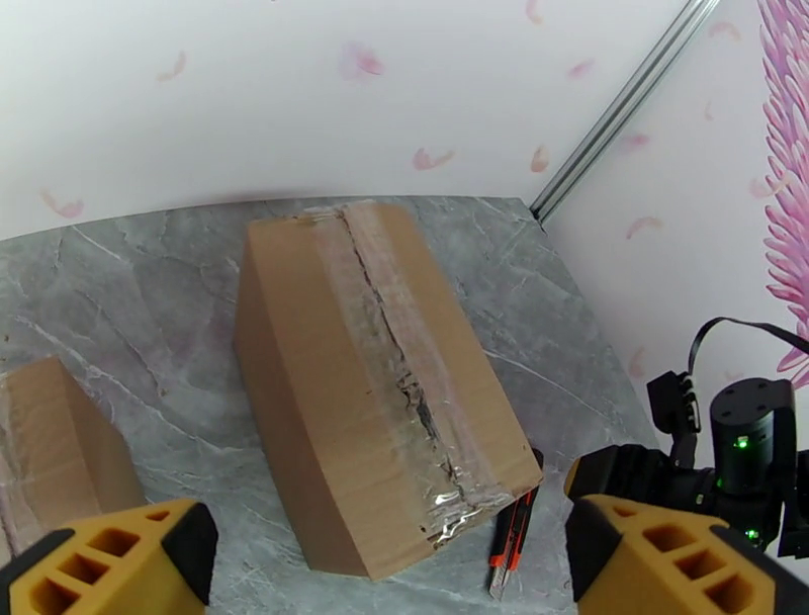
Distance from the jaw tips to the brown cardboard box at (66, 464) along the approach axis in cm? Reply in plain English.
Around 4.1 cm to go.
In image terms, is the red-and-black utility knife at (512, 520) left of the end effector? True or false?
false
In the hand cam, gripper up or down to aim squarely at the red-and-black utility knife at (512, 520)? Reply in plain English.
Looks like down.
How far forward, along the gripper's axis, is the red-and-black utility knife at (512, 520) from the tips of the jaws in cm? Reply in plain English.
About 18.8 cm along the axis.
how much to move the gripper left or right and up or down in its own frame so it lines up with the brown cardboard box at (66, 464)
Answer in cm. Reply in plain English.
You'd move 16.3 cm left and 4.7 cm down.
